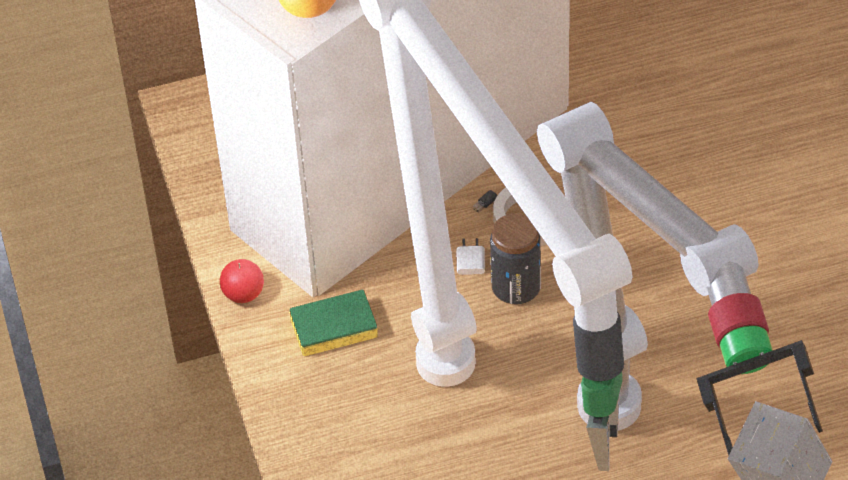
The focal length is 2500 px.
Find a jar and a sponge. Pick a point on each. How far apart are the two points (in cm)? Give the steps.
Jar: pixel (515, 259), depth: about 344.8 cm
Sponge: pixel (333, 322), depth: about 348.8 cm
Offset in the image plane: about 26.7 cm
Depth offset = 348.8 - 344.8 = 4.0 cm
Total distance = sqrt(offset in the image plane^2 + depth offset^2) = sqrt(26.7^2 + 4.0^2) = 27.0 cm
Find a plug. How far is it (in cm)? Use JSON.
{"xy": [485, 201], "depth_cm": 364.1}
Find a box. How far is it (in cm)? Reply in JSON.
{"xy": [778, 447], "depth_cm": 287.0}
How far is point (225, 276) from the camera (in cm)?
351.9
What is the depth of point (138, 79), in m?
3.932
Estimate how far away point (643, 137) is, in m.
3.727
